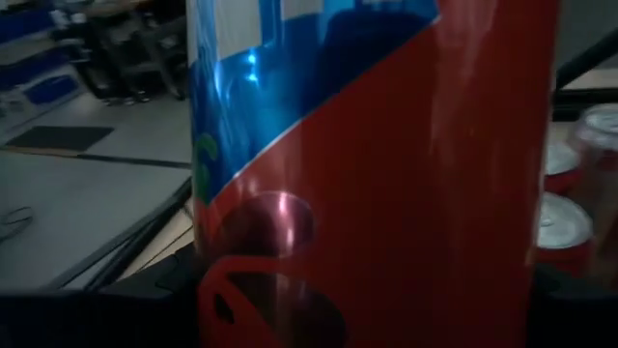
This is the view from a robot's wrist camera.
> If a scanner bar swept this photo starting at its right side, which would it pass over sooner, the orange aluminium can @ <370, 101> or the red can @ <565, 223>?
the red can
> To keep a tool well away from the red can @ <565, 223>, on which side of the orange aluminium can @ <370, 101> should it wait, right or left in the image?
left
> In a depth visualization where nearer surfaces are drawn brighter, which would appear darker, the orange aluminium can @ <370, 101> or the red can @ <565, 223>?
the red can
